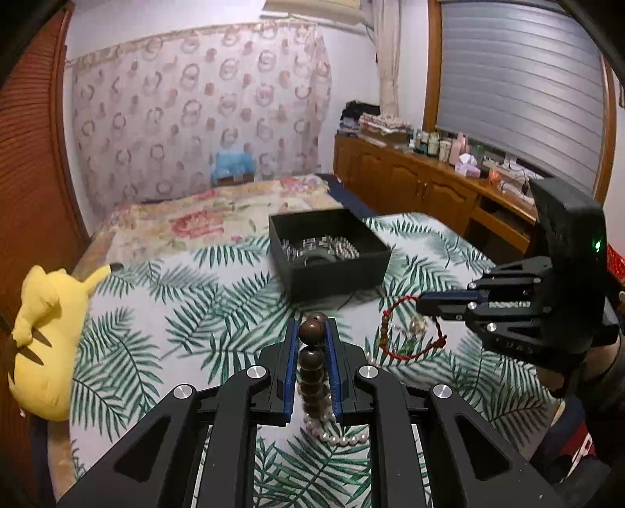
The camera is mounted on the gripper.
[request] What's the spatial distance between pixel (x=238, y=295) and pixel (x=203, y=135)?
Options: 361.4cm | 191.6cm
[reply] 191.6cm
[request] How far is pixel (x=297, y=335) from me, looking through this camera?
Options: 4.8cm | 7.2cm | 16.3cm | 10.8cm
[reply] 10.8cm
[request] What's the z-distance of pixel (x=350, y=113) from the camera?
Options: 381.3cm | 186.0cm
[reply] 186.0cm
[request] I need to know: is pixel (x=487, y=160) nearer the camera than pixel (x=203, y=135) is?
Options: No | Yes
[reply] Yes
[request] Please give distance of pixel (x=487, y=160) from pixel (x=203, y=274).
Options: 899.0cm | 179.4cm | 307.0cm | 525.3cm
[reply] 179.4cm
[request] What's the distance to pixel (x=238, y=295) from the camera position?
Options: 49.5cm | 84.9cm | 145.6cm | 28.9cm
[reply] 28.9cm
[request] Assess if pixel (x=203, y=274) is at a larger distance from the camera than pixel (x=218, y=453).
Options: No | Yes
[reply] Yes
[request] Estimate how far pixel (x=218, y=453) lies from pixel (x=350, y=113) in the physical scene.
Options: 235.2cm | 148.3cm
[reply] 235.2cm
